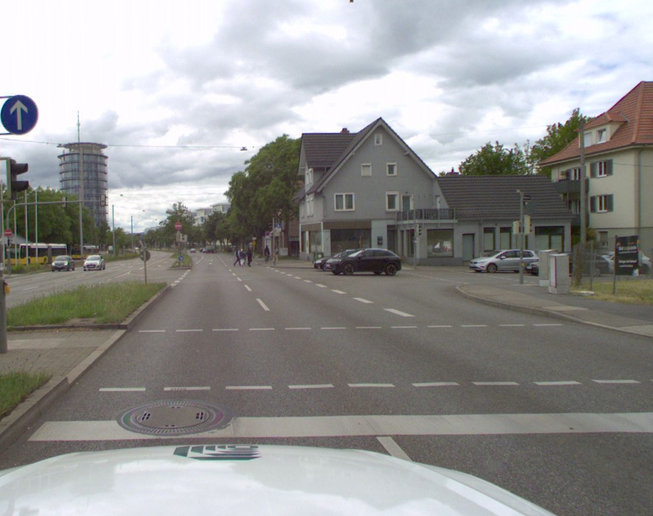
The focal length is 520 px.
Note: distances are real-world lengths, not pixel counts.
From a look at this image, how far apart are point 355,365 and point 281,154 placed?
55.4 metres

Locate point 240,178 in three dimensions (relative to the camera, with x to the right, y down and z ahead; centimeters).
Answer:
(-1035, -911, 5959)

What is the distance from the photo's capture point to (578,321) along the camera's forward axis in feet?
38.9

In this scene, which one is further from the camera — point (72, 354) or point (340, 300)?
point (340, 300)

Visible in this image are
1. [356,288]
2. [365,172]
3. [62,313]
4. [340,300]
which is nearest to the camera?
[62,313]

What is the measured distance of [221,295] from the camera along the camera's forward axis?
650 inches

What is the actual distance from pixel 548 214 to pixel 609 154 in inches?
342

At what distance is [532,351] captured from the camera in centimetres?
838

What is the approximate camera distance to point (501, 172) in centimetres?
5425

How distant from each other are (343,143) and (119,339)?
42883 mm

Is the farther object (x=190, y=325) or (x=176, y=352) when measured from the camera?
(x=190, y=325)

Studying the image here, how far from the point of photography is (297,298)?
53.5 ft

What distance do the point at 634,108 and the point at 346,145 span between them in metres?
22.9

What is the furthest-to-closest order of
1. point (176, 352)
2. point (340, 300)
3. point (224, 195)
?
point (224, 195) > point (340, 300) > point (176, 352)

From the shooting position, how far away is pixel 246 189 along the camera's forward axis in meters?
63.9

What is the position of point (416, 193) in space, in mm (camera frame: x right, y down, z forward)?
(6967, -5338, 46341)

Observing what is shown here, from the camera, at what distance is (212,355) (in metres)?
7.46

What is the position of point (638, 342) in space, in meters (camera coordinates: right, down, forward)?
(4.69, 1.30, 9.51)

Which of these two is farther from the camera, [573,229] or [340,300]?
[573,229]

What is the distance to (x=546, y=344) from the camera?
9.06 m

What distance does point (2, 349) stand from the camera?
273 inches

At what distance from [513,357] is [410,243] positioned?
37.2 m

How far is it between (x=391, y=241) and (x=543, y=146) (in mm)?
28169
